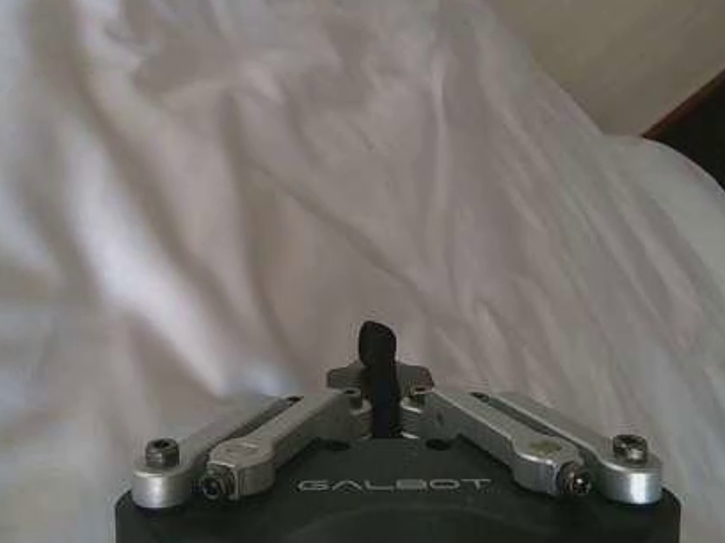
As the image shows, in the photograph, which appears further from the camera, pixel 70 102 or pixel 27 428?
pixel 70 102

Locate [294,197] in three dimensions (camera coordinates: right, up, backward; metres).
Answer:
(-0.030, 0.033, -0.306)

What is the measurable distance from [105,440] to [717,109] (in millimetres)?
3832

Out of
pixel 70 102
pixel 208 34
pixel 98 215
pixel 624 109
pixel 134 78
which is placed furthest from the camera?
pixel 624 109

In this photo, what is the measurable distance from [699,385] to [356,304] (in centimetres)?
46.3

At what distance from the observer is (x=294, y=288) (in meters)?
0.257

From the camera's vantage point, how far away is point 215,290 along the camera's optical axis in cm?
22.6

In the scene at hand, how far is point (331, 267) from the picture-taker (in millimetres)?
286

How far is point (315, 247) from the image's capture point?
287mm

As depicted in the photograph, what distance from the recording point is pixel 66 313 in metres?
0.185

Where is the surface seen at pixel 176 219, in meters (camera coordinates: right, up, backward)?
(-0.062, 0.018, -0.233)

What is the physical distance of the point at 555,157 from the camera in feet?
2.700

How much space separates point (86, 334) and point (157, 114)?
4.44 inches

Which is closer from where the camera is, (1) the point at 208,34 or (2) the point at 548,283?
(1) the point at 208,34

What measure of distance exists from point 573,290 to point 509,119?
1.017 feet

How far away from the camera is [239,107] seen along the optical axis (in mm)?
318

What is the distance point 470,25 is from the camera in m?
1.013

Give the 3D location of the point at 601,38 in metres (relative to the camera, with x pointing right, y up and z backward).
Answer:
(1.181, 1.156, -3.419)

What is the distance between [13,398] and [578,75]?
3.707 meters

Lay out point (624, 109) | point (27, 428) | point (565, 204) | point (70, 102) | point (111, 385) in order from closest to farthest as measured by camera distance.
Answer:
point (27, 428), point (111, 385), point (70, 102), point (565, 204), point (624, 109)

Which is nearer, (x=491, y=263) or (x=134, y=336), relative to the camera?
(x=134, y=336)

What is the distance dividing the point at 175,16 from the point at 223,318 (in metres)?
0.189

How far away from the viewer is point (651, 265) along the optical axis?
82.5 cm
